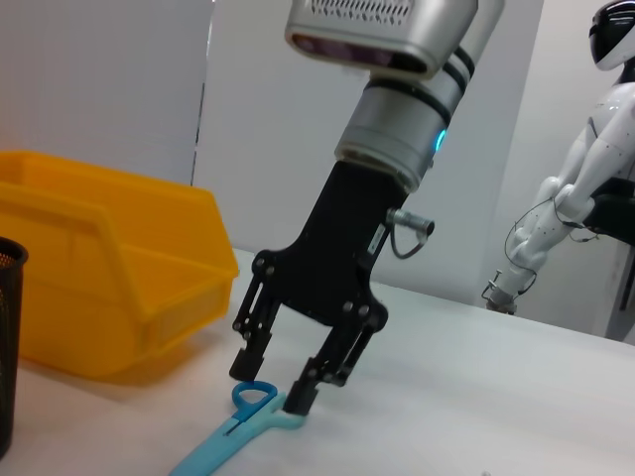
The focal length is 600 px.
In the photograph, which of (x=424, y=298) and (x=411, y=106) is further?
(x=424, y=298)

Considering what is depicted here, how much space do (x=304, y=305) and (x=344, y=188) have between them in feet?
0.244

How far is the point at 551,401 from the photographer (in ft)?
1.637

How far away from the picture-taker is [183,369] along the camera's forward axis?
17.40 inches

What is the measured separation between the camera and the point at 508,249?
2100mm

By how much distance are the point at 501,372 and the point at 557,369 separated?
0.230 feet

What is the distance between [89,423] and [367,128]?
0.236 m

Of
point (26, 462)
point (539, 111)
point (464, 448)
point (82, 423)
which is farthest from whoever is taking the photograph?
point (539, 111)

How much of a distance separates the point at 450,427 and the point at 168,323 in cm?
20.8

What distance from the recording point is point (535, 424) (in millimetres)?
453

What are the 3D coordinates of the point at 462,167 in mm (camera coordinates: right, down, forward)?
(187, -91, 749)

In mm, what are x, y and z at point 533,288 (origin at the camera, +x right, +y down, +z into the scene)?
(931, 199, 2550)

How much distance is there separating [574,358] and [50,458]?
1.635ft

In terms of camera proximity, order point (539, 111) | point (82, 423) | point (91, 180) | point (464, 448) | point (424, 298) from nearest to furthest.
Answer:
point (82, 423), point (464, 448), point (91, 180), point (424, 298), point (539, 111)

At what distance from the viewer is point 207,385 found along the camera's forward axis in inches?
16.70

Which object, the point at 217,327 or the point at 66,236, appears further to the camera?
the point at 217,327

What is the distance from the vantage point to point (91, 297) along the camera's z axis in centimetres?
38.1

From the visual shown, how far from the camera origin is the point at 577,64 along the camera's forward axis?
7.751ft

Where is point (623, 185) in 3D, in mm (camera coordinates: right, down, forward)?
(978, -172, 1911)

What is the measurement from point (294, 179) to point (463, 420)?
437 millimetres

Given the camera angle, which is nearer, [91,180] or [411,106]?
[411,106]

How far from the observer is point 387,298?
705 millimetres

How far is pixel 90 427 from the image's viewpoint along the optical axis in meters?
0.351
